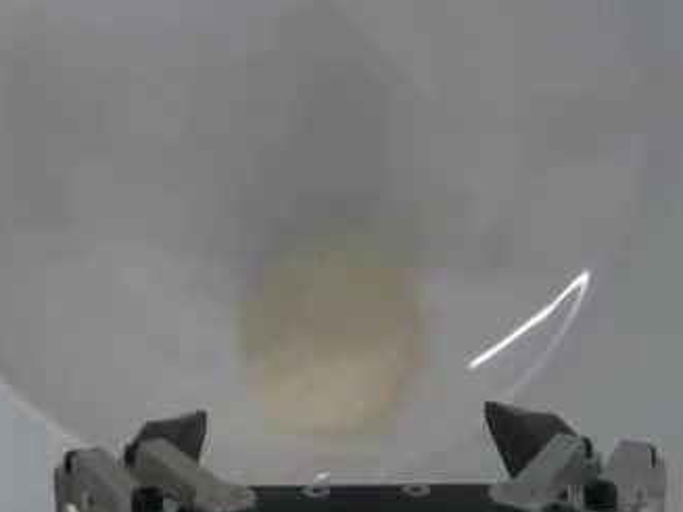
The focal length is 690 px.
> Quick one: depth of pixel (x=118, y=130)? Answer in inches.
10.9 inches
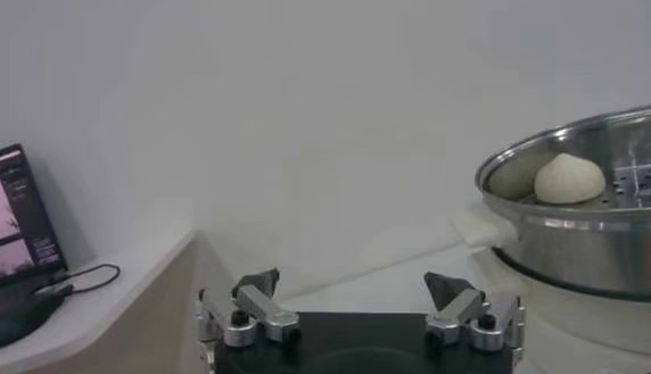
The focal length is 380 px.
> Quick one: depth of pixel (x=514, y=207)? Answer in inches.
12.6 inches
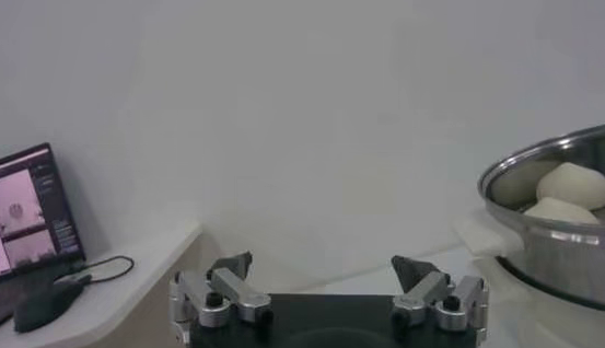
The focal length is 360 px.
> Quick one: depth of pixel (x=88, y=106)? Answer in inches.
28.6 inches
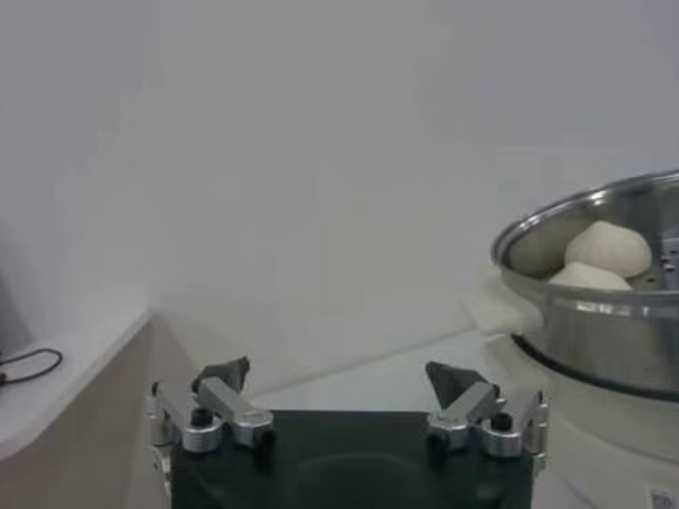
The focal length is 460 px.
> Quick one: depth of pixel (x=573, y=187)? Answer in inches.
27.4 inches
